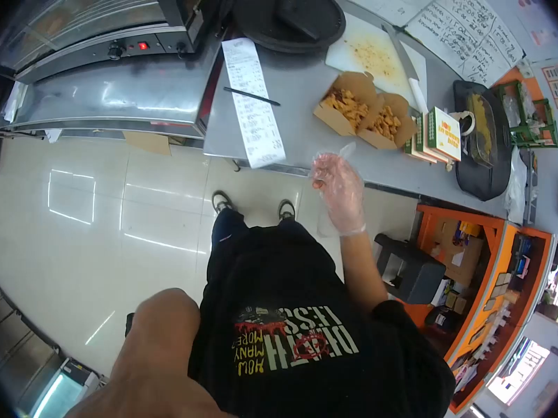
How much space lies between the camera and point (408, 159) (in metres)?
0.513

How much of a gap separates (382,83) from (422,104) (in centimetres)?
14.0

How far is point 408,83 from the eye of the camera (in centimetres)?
47.5

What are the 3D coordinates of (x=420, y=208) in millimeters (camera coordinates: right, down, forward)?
(1128, -7, 1442)

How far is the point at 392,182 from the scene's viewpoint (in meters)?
0.513

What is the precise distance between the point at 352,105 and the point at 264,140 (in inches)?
8.50

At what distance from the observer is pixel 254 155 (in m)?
0.446

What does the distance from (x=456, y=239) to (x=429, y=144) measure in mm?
1276

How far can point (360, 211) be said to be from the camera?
1.119 ft

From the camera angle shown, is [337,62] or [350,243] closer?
[350,243]

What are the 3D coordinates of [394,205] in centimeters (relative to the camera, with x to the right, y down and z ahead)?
(89.4, -2.4, 148.6)

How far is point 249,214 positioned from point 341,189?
1.072m

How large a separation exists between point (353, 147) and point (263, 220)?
1110 millimetres

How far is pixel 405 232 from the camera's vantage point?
149.9cm

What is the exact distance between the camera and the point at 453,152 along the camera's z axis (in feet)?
1.241

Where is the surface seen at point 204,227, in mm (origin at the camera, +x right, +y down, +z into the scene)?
(-465, 113, 1284)

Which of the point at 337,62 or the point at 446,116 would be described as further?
the point at 337,62

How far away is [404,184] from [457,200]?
1.014 ft

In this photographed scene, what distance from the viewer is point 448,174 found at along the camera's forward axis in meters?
0.544

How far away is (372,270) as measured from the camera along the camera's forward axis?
14.42 inches
